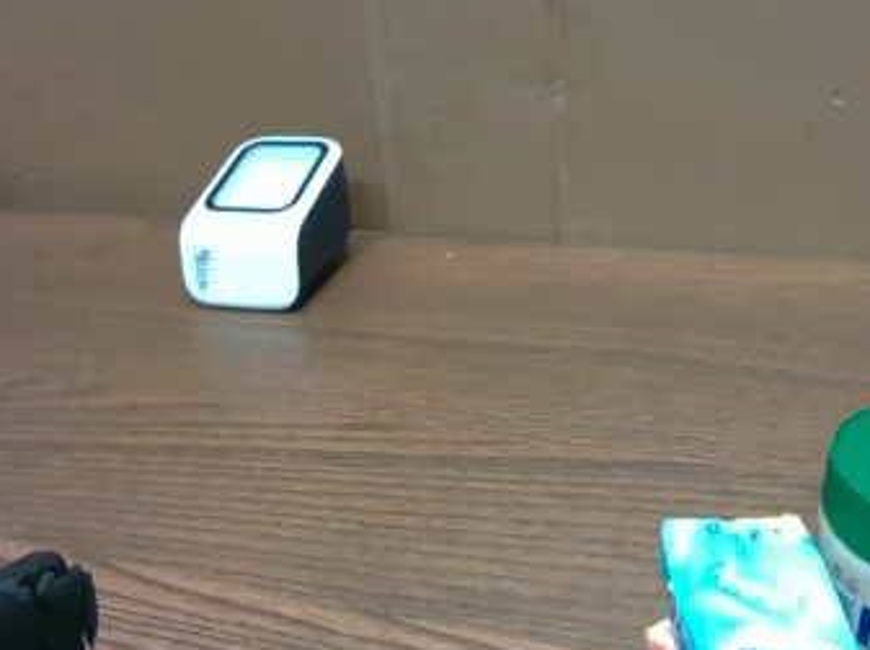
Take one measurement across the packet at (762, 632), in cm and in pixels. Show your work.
True size ≈ 5.1 cm
Endpoints: (676, 635), (846, 631)
Apparent size = √((846 − 676)² + (635 − 631)²) = 170 px
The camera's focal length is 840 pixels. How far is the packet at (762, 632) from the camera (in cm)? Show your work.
Distance from the camera = focal length × true size / apparent size = 840 × 5.1 / 170 = 25.2 cm
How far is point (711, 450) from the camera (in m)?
0.41
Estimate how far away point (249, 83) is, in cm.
68.6
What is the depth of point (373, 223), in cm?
70.7
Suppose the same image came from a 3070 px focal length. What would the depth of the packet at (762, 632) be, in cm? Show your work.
Distance from the camera = focal length × true size / apparent size = 3070 × 5.1 / 170 = 92.1 cm
